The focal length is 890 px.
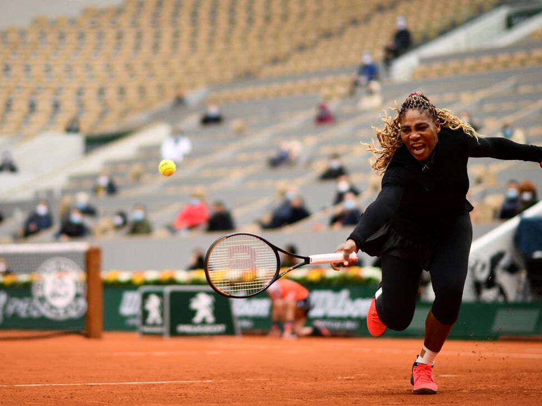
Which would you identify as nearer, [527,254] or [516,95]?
[527,254]

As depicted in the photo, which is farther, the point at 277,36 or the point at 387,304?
the point at 277,36

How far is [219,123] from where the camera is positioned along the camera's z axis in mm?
29198

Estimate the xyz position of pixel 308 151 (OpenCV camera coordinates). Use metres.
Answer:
(1.04, -1.41, 24.44)

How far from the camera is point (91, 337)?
15.2 m

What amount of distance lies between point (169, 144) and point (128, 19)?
11.1 m

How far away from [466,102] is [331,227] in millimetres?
7264

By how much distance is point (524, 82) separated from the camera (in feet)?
80.1

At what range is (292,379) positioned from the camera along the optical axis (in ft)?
26.4

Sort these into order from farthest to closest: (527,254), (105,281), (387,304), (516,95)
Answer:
(516,95)
(105,281)
(527,254)
(387,304)

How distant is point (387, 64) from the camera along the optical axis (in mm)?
28466

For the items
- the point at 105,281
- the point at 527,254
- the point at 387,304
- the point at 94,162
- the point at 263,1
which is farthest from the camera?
the point at 263,1

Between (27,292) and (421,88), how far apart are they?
13883mm

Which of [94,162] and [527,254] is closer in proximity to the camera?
[527,254]

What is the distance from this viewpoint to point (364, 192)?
20.4 metres

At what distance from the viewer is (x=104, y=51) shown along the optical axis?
33999 millimetres

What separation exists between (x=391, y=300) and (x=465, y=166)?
117cm

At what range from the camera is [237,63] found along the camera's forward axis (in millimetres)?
33990

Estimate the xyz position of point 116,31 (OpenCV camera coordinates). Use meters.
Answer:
(-6.08, -6.76, 35.03)

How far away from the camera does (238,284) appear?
22.0ft

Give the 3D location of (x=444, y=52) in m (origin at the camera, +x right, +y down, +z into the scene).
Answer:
(5.75, -4.98, 29.38)

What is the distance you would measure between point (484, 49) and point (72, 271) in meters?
16.8

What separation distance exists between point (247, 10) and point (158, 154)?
1024 cm
